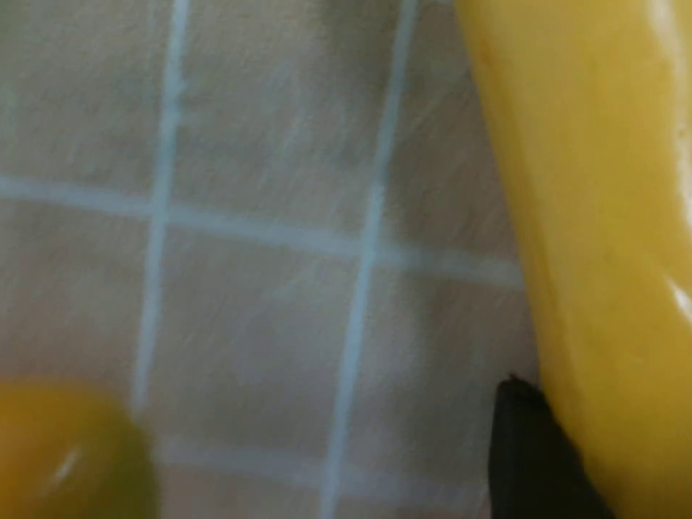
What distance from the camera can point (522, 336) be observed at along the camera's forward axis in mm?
127

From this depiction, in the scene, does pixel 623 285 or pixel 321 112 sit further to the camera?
pixel 321 112

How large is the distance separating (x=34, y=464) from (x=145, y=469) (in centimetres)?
2.3

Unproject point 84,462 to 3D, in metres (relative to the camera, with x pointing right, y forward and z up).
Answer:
(-0.047, 0.118, -0.036)

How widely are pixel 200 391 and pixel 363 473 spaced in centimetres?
3.9

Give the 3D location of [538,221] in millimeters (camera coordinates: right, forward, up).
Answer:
(28, 96, 6)

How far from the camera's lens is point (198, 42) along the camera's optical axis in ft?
0.417

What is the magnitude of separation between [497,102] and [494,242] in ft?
0.113

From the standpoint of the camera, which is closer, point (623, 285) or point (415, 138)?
point (623, 285)

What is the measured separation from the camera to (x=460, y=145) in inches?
4.82

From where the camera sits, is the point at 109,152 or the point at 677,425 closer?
the point at 677,425

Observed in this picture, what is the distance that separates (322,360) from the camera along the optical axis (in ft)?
0.441

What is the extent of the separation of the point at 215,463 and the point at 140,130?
72 mm

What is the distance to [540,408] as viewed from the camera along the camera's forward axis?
103 mm

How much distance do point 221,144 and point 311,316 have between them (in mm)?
39

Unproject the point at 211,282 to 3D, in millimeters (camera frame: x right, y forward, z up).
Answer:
(-28, 135, -5)

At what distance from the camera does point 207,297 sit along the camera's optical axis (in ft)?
0.446

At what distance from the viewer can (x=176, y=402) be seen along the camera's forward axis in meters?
0.141

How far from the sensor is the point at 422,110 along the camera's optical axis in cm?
12.3

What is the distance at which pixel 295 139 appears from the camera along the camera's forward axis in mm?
128

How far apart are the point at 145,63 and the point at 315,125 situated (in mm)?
35
